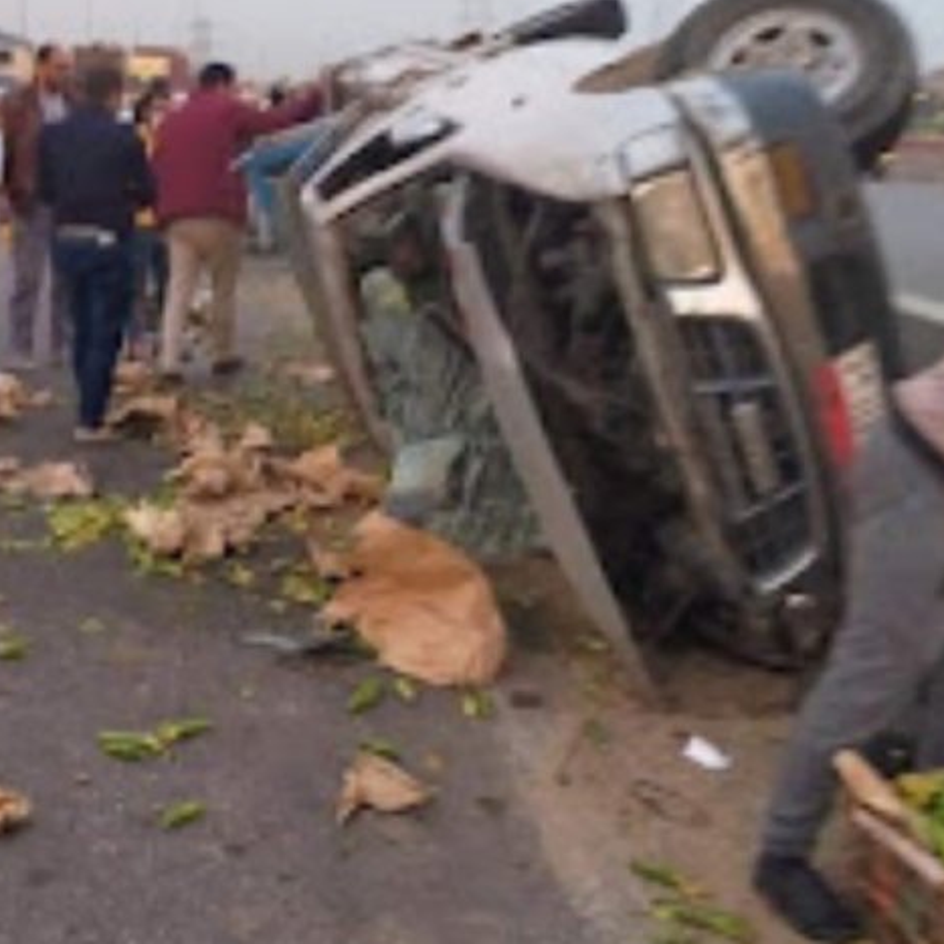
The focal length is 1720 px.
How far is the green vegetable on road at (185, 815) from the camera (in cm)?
434.8
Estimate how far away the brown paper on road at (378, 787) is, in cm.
446.9
